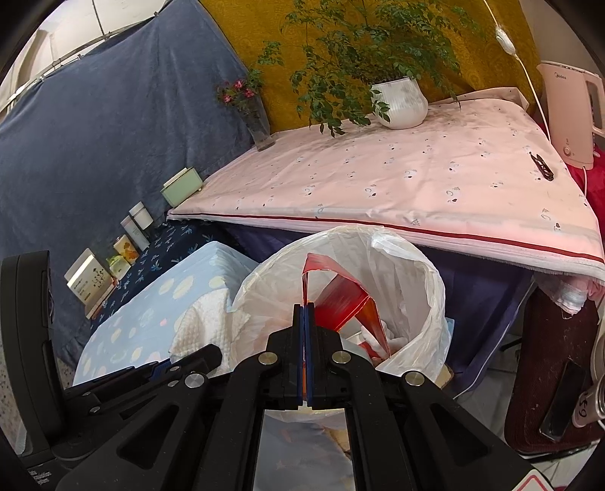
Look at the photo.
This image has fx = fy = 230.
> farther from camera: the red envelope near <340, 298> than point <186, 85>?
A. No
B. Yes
A.
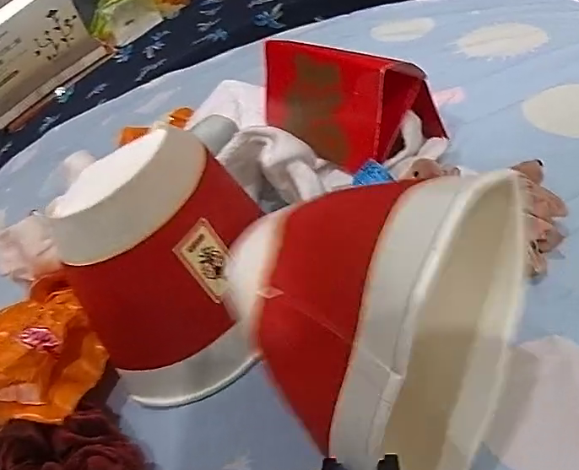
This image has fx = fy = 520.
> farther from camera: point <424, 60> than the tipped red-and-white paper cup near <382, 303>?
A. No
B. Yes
B.
